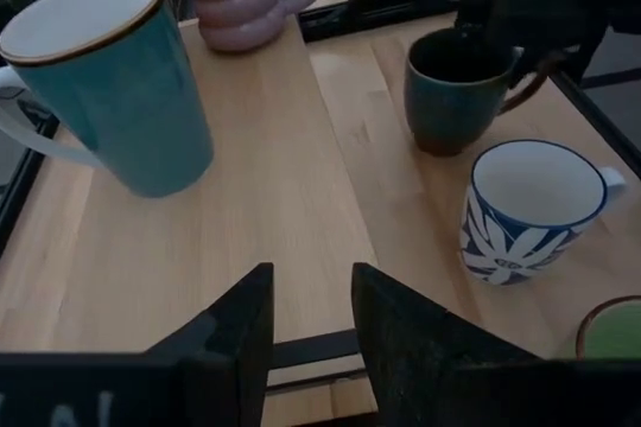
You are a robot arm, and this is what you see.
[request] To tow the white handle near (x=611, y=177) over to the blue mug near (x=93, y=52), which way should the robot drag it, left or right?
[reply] Left.
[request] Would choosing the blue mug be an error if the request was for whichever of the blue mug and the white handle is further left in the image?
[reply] No.
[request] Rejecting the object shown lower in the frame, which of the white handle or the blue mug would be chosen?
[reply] The blue mug.
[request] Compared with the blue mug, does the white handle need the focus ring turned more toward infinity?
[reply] Yes.
